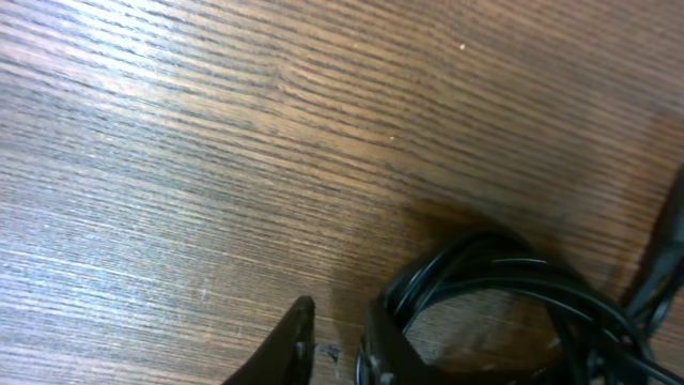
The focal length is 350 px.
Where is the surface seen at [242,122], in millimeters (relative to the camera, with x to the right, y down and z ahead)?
(-29, -21, 101)

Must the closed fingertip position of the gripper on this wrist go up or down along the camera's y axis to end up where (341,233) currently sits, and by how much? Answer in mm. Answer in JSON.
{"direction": "up", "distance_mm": 21}

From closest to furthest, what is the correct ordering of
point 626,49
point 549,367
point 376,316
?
1. point 376,316
2. point 626,49
3. point 549,367

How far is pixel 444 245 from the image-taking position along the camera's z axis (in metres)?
0.11

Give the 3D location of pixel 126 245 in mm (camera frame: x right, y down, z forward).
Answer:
(-67, 16, 107)

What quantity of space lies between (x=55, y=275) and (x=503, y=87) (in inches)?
5.95

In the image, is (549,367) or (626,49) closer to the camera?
(626,49)

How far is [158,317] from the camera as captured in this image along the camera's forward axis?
11.4 centimetres

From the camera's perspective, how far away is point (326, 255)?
0.11 m

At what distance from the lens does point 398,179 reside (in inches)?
4.28

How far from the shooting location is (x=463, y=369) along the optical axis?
129 mm

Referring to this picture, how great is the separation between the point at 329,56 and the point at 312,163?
31 millimetres

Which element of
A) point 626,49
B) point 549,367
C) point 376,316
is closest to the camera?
point 376,316

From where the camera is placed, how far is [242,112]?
100 millimetres

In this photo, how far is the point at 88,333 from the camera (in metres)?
0.11

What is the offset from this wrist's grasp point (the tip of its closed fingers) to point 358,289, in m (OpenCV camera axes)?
(0.006, -0.001, 0.022)

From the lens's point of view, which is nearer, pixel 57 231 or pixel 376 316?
pixel 376 316

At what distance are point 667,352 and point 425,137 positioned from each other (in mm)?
132

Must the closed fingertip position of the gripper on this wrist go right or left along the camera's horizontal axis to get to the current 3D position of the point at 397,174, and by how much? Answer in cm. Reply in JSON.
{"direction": "right", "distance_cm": 1.8}

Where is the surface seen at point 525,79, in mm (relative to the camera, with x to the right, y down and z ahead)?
(55, -34, 104)

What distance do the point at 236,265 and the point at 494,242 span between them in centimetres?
8.4

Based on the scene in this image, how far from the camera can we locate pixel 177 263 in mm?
110

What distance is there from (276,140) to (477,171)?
0.06m

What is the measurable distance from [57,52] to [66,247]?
57 mm

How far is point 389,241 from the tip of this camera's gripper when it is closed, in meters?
0.03

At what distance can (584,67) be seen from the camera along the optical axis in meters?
0.10
